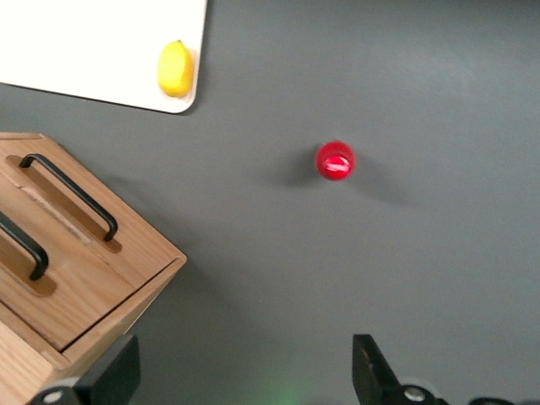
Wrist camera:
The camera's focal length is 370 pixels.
Along its longest axis, how long is the small yellow fruit at pixel column 176, row 64? Measure in inches.

3.2

Edge to edge, how wide is the small yellow fruit at pixel column 176, row 64? Measure in inches.

2.1

Compute the depth of the black handle at pixel column 28, row 159 in camera coordinates. Measure in inches.

20.4

